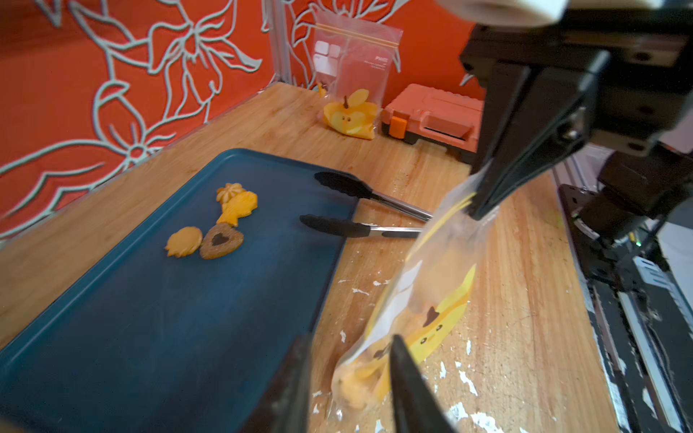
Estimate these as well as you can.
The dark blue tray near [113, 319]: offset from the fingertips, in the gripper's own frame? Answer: Left 25.1 centimeters, down 12.4 centimeters, forward 11.7 centimeters.
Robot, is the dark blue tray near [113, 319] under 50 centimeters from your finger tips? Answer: Yes.
